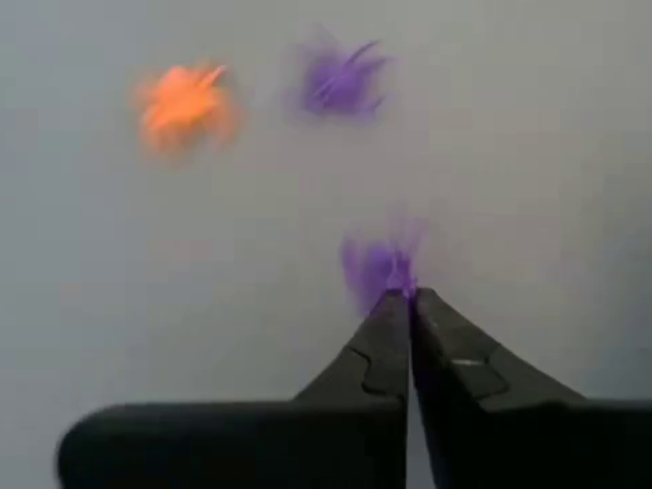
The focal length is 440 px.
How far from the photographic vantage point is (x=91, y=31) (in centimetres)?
14.2

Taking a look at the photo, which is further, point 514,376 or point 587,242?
point 587,242

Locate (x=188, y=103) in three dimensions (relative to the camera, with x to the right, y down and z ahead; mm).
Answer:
(-40, -41, 133)

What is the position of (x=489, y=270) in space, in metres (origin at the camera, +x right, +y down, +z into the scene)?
(0.043, 0.007, 0.113)

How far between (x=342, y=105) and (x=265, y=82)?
25 millimetres

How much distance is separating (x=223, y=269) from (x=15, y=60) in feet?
0.31

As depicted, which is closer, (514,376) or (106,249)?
(514,376)

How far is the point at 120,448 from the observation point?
0.04 metres

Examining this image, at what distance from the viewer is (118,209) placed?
12.5 centimetres

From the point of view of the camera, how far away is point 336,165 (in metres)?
0.12

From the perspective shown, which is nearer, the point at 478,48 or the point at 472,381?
the point at 472,381

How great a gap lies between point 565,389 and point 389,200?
7.1cm

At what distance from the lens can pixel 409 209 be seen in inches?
4.70

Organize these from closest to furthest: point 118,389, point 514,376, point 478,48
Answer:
point 514,376
point 118,389
point 478,48

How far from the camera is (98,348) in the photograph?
4.53 inches

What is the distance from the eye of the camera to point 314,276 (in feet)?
0.38

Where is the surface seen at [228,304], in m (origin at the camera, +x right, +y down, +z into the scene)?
(-0.025, 0.015, 0.116)

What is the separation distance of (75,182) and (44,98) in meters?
0.03

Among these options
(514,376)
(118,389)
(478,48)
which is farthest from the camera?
(478,48)

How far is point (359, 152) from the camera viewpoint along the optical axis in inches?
4.92

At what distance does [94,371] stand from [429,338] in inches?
3.33

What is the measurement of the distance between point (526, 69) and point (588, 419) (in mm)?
123

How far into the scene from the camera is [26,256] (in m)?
0.12
